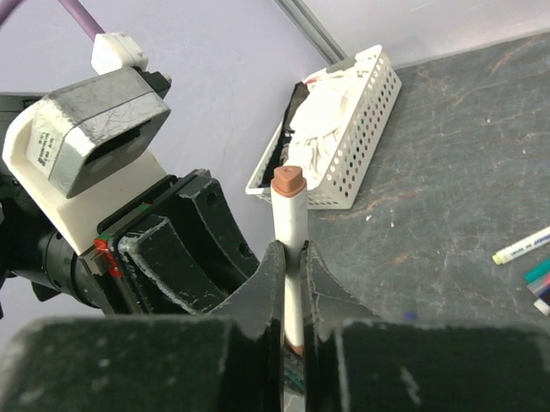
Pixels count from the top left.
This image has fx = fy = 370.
Operator: What's the as-the-crow-flies distance from the green cap near x=547, y=265 to the white perforated basket near x=332, y=195?
1: 11 inches
2: 18 inches
Robot: 1
Operator: Could a parallel gripper set to 0.9 inches close around the brown cap near x=289, y=182?
1: No
2: Yes
Robot: 2
Operator: which one is more distant the brown cap near x=289, y=182 or the green cap near x=547, y=265
1: the green cap
2: the brown cap
Robot: 1
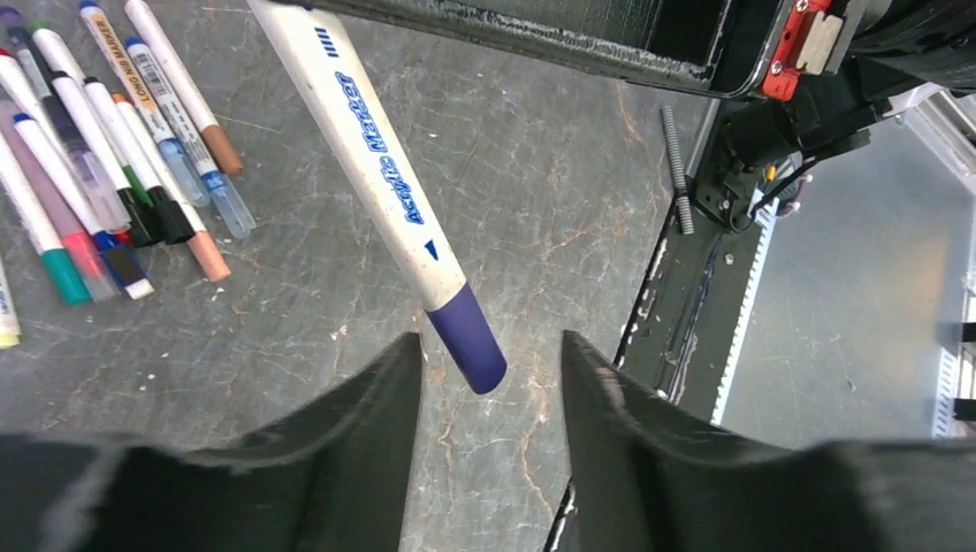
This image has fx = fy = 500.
Operator: What's the as-the-crow-flies distance from the green cap near x=55, y=259 to the brown cap near x=214, y=138?
1: 4 inches
2: 8 inches
Robot: 1
Operator: which one is more distant the green cap near x=55, y=259 or the purple cap near x=458, y=321
1: the purple cap
2: the green cap
Robot: 2
